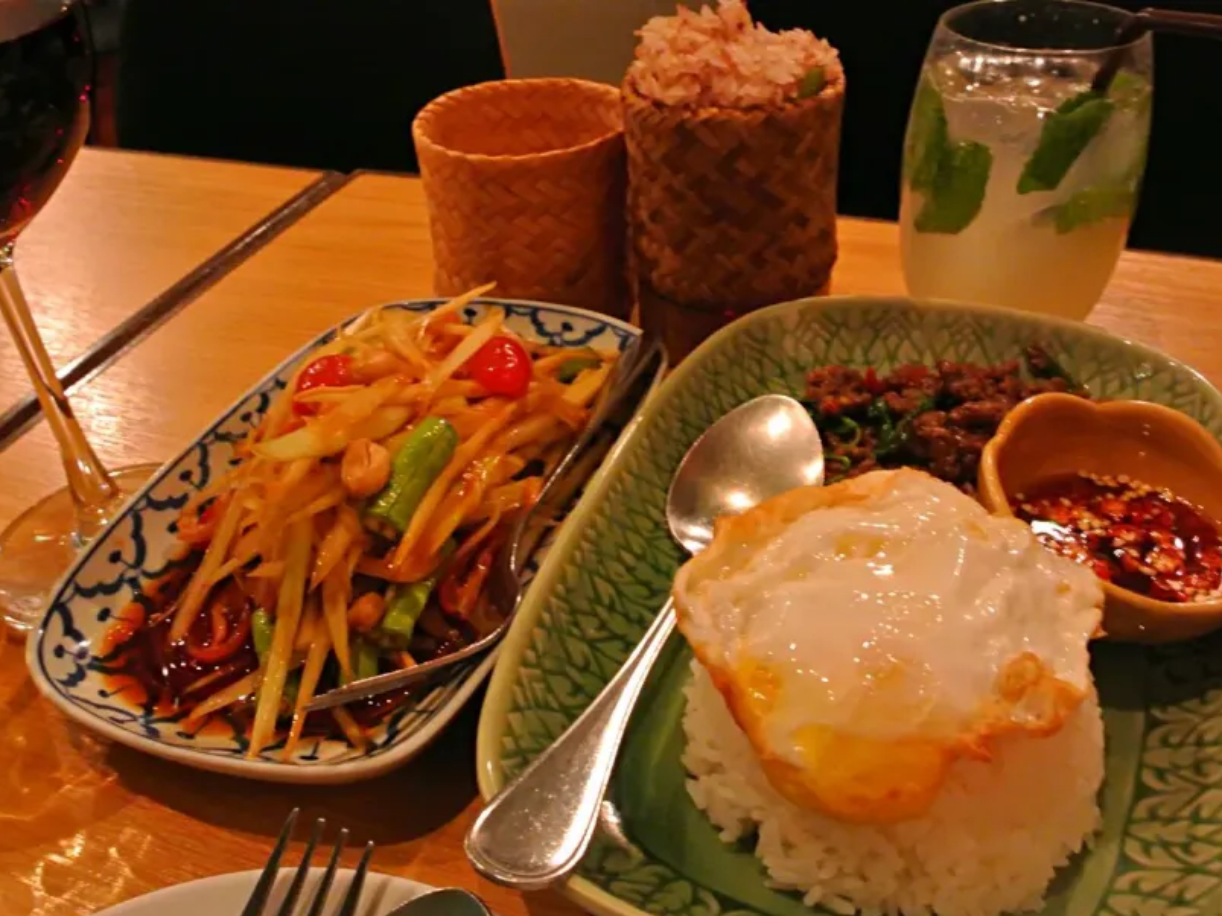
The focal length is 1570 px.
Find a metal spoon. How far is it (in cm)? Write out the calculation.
Pixel: (592, 741)
Edge pixels: (501, 883), (784, 399)
Size in the image = √((784 − 501)² + (883 − 399)²) = 561 px
Physical size ≈ 14.9 cm
Distance = focal length × physical size / size in the image = 1570 × 14.9 / 561 = 41.7 cm
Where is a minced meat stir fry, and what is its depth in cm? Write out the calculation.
Pixel: (924, 414)
Edge pixels: (821, 429), (1082, 387)
Size in the image = √((1082 − 821)² + (429 − 387)²) = 264 px
Physical size ≈ 9.1 cm
Distance = focal length × physical size / size in the image = 1570 × 9.1 / 264 = 54.1 cm
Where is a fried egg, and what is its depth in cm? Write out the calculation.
Pixel: (886, 636)
Edge pixels: (682, 630), (1087, 642)
Size in the image = √((1087 − 682)² + (642 − 630)²) = 405 px
Physical size ≈ 10.3 cm
Distance = focal length × physical size / size in the image = 1570 × 10.3 / 405 = 39.9 cm
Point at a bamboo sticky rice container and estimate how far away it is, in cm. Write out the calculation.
Pixel: (527, 190)
Edge pixels: (475, 87), (585, 306)
Size in the image = √((585 − 475)² + (306 − 87)²) = 245 px
Physical size ≈ 9.6 cm
Distance = focal length × physical size / size in the image = 1570 × 9.6 / 245 = 61.5 cm
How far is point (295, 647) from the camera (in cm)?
46.4
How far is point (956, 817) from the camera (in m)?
0.390
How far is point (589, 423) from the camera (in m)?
0.535
